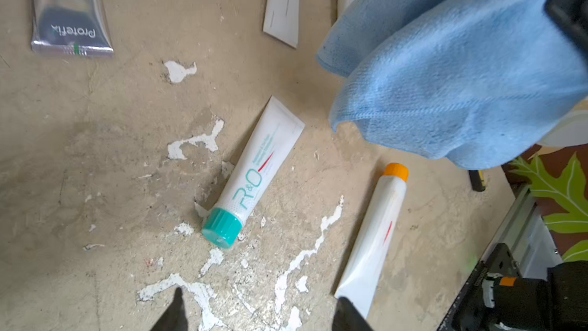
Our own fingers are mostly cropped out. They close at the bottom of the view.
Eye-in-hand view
axial distance tip to the blue cloth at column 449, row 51 (metres)	0.106
forward reach from fingertips to the white teal-capped plastic toothpaste tube at column 279, row 127 (metres)	0.204
the blue cloth alignment move from the gripper axis (metres)	0.109 right, 0.072 up
remaining TCP advance to the silver toothpaste tube at column 68, row 12 (metres)	0.176
gripper-frame vertical shift to the silver toothpaste tube at column 68, row 12 (metres)	0.091 up
lateral correction for the white teal-capped plastic toothpaste tube at column 279, row 127	right
